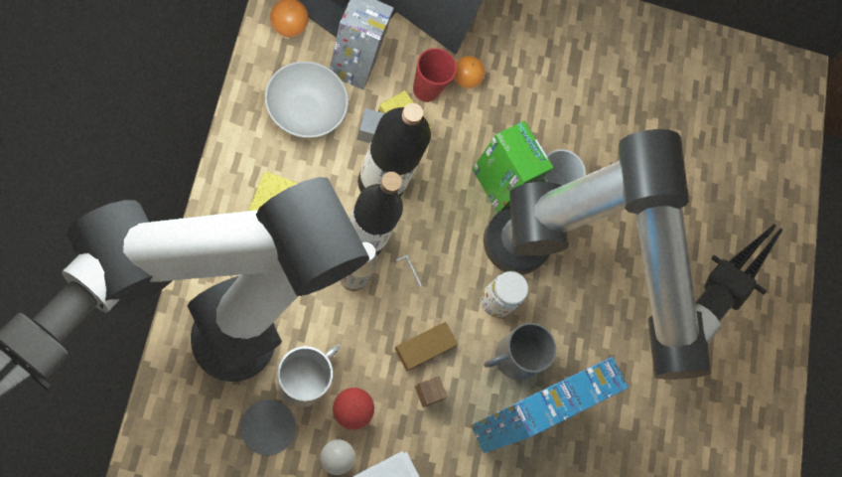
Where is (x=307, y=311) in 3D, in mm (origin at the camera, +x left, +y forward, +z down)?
(196, 1692, 126)

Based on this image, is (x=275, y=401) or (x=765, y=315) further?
(x=765, y=315)

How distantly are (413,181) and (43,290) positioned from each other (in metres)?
1.109

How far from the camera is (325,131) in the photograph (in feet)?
5.793

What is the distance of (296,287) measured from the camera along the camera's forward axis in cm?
122.4

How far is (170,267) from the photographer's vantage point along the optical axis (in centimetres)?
129.5

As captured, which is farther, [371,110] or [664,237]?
[371,110]

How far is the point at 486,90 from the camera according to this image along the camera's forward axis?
6.191 feet

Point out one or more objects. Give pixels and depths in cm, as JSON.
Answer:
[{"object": "jar", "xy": [504, 294], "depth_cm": 166.2}, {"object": "block", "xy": [431, 392], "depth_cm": 165.4}]

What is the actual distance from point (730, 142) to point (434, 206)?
63.2cm

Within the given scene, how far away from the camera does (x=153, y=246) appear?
1295mm

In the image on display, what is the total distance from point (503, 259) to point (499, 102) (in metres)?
0.327

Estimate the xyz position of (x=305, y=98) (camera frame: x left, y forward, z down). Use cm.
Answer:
(21.3, 180.4, -25.7)

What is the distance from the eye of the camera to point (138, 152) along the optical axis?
254.2cm

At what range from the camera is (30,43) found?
8.437 feet

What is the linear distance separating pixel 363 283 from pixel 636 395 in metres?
0.535

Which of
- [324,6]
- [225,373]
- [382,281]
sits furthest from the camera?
[324,6]

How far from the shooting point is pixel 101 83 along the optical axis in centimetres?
257.7
